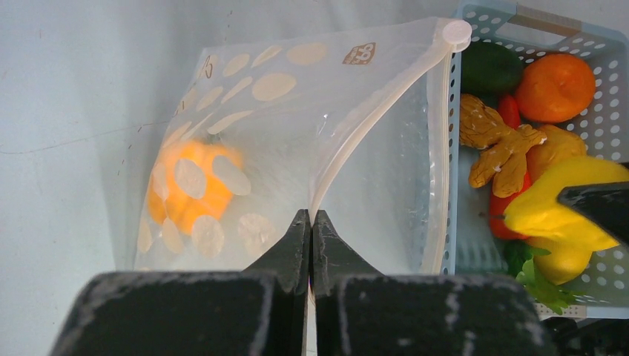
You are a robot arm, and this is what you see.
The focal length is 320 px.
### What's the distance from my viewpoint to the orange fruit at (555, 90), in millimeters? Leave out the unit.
347

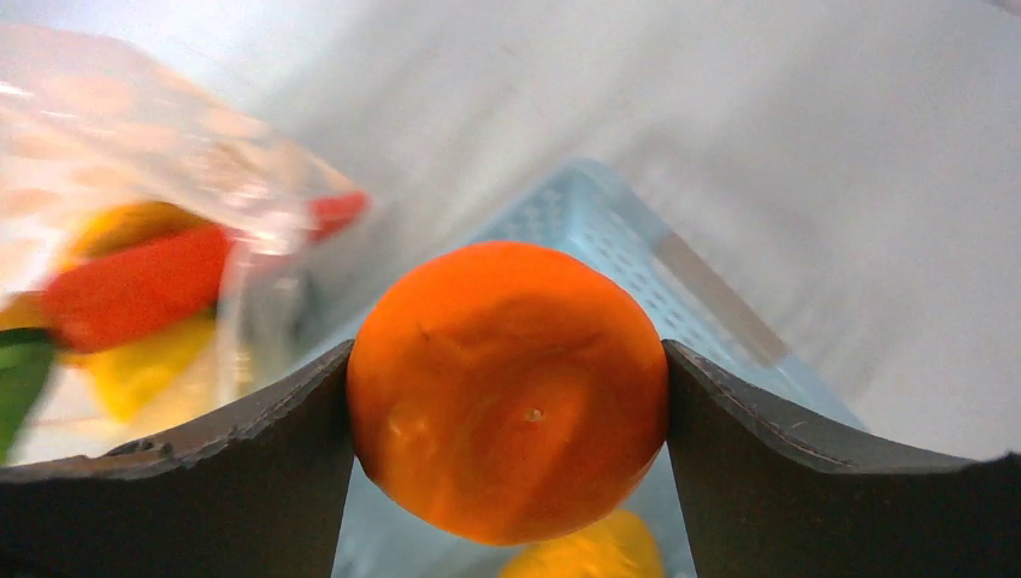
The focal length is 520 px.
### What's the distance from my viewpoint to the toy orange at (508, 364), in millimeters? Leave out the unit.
107

